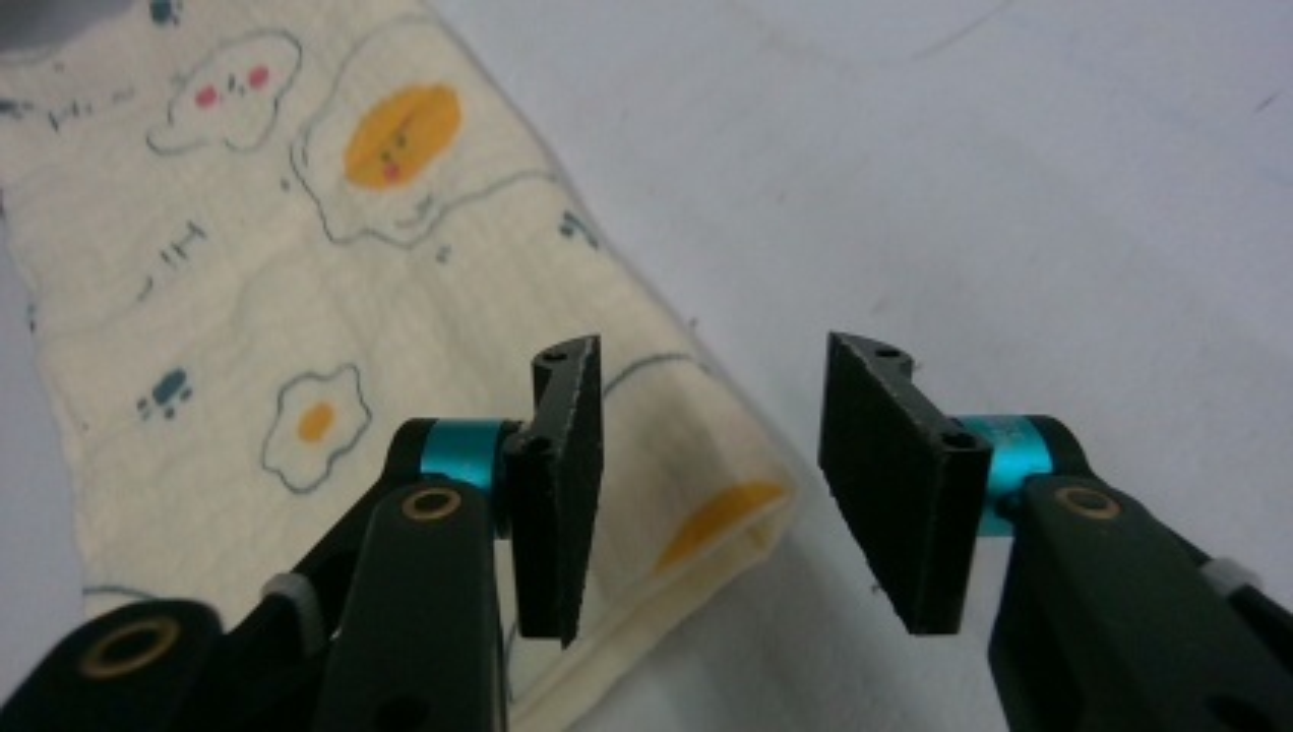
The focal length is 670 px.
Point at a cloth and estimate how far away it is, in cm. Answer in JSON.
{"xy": [306, 242], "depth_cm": 17.5}
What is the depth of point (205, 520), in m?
0.151
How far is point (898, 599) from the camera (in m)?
0.076
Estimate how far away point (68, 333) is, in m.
0.191
